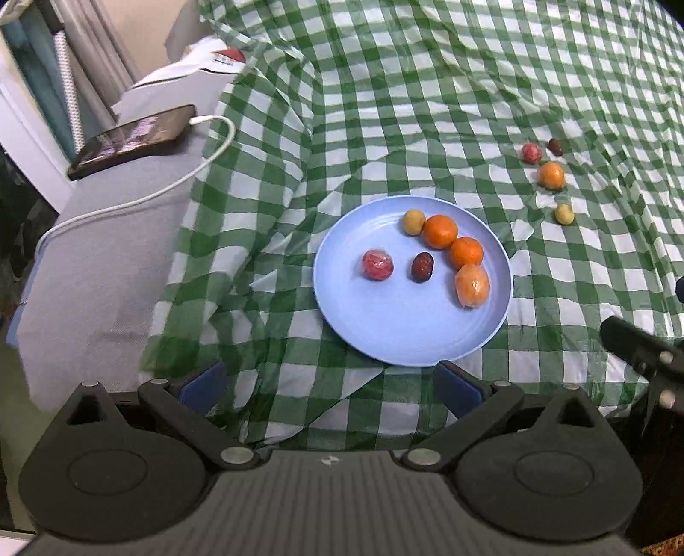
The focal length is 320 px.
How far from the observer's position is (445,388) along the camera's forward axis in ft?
0.401

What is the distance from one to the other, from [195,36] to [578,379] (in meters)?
0.846

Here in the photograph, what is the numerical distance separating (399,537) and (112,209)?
280 mm

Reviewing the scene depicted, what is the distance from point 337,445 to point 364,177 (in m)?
0.321

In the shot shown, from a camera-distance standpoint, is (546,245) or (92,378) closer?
(92,378)

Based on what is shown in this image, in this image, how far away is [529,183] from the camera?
371mm

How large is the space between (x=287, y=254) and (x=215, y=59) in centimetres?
34.7

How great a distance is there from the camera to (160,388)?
0.089 metres

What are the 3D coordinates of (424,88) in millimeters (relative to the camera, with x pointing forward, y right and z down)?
(481, 165, -358)

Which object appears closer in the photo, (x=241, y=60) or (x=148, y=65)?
(x=241, y=60)

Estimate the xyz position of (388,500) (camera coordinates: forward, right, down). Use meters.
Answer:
(0.046, 0.010, 0.038)

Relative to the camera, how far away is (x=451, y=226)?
31.8 cm

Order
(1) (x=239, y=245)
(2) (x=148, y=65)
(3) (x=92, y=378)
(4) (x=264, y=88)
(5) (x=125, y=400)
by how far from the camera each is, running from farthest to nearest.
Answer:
1. (2) (x=148, y=65)
2. (4) (x=264, y=88)
3. (1) (x=239, y=245)
4. (3) (x=92, y=378)
5. (5) (x=125, y=400)

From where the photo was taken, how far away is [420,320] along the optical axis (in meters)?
0.294

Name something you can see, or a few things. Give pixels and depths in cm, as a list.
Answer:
- checked cloth (427, 107): 47.2 cm
- dark red date (423, 267): 30.6 cm
- wrapped orange fruit (471, 285): 27.9 cm
- yellow fruit (564, 213): 31.7 cm
- wrapped red fruit (377, 264): 30.5 cm
- phone (132, 139): 25.9 cm

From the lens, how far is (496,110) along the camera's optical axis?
0.443m

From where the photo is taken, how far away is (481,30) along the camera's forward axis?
40.7 cm

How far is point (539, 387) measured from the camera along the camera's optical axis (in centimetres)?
24.2
